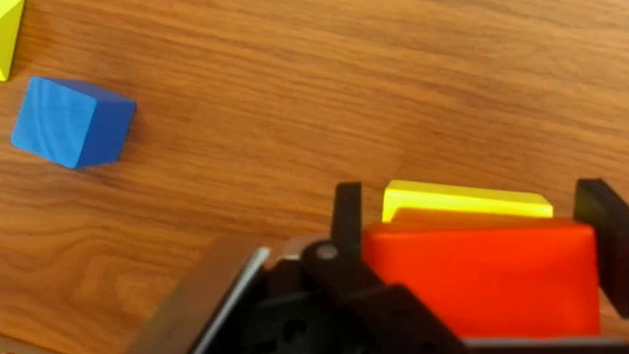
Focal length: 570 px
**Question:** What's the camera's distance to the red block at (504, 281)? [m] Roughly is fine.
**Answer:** Relative to the camera, the red block at (504, 281) sits at a depth of 0.14 m.

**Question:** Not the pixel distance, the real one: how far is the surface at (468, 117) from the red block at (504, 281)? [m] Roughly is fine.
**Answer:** Straight-line distance, the surface at (468, 117) to the red block at (504, 281): 0.10 m.

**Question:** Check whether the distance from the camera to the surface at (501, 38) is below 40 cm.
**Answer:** Yes

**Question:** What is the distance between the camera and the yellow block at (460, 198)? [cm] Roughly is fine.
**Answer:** The camera is separated from the yellow block at (460, 198) by 20 cm.

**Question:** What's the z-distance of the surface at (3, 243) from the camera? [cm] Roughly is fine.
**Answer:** From the viewpoint of this photo, the surface at (3, 243) is 28 cm away.

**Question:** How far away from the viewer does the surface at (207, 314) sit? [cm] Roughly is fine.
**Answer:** The surface at (207, 314) has a depth from the camera of 10 cm.

